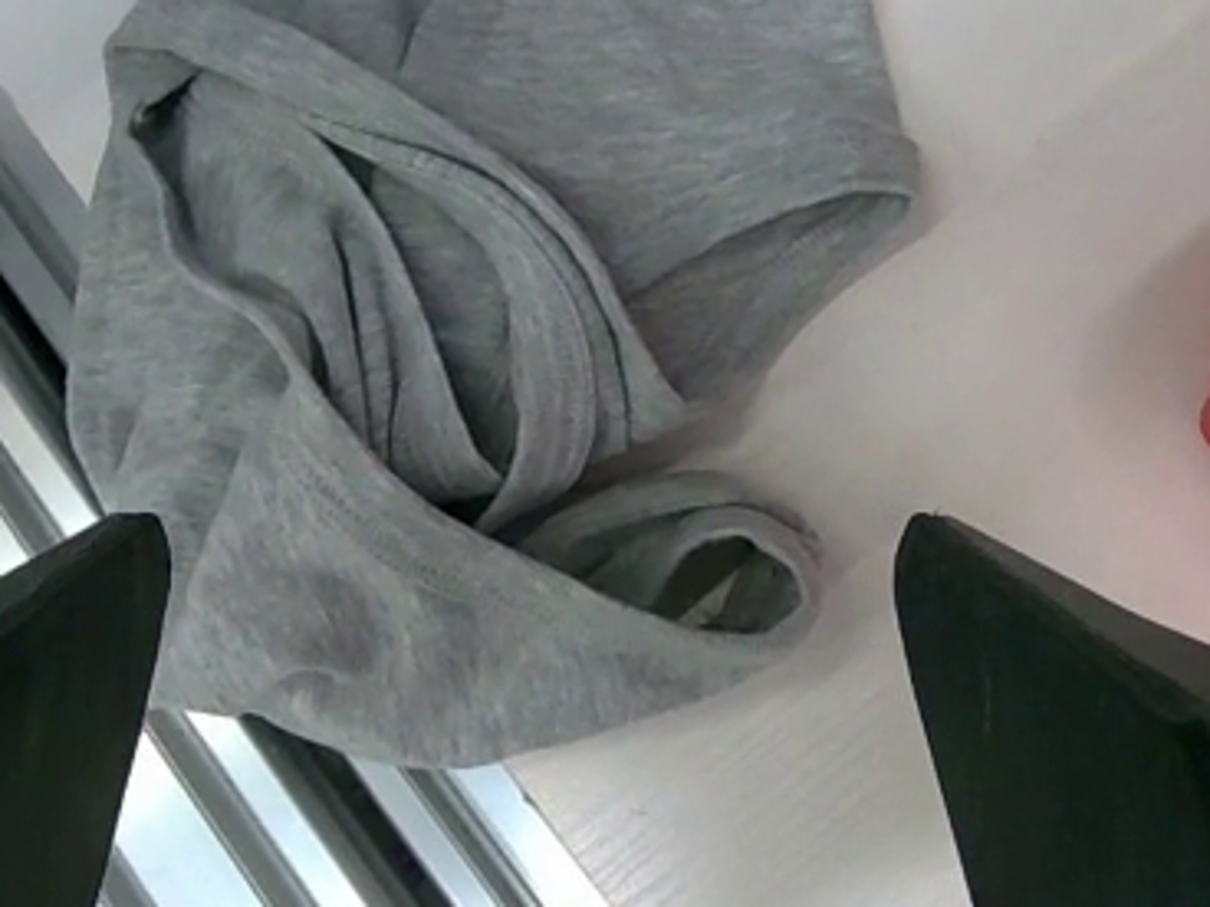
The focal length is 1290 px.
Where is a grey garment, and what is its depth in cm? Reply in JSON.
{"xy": [504, 113], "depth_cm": 28.0}
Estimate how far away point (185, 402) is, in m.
0.274
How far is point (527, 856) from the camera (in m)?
0.271
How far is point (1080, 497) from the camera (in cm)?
26.5
